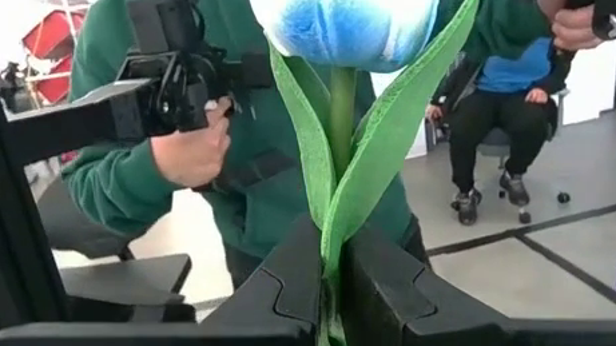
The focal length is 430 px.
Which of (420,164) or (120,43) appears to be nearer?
(120,43)

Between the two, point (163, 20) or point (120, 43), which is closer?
point (163, 20)

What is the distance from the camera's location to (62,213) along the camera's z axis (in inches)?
49.90

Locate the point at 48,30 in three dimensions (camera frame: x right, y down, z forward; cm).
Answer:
(-210.7, -116.1, 343.2)

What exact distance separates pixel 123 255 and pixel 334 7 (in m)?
1.430

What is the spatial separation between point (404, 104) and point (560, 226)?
8.950 ft

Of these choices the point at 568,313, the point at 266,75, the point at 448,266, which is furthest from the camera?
the point at 448,266

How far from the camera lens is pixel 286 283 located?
0.227ft

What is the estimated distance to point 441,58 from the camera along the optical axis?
0.283 ft

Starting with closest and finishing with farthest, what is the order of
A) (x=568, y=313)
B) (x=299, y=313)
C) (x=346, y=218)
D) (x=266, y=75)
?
(x=299, y=313)
(x=346, y=218)
(x=266, y=75)
(x=568, y=313)

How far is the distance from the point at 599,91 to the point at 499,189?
1.813 meters

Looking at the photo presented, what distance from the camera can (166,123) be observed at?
1.131ft

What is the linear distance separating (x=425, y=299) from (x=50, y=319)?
0.492ft

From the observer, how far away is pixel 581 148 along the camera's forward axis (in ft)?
11.509

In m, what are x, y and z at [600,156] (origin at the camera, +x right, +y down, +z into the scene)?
(2.193, -0.121, 3.309)

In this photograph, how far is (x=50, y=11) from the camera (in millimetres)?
3394

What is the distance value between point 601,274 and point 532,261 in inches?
11.08

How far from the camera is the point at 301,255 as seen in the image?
8.0 cm

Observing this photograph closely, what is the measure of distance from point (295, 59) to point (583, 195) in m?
3.160

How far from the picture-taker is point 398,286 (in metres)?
0.069

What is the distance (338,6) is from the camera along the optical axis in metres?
0.081

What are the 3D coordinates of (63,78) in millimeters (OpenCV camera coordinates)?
(-2037, -790, 3536)
